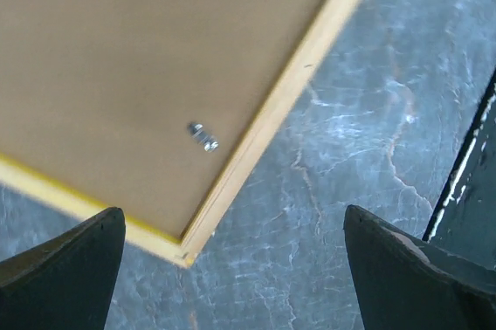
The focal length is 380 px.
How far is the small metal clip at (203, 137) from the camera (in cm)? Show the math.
Real size ~ 2.4 cm
Opposite edges: (190, 123), (214, 149)
Apparent size = sqrt((214 - 190)**2 + (149 - 123)**2) = 35 px
Distance from the camera = focal length * real size / apparent size = 380 * 2.4 / 35 = 26.1 cm
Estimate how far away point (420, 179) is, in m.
0.272
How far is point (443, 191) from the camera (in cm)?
27.6
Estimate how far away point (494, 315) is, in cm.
6.2
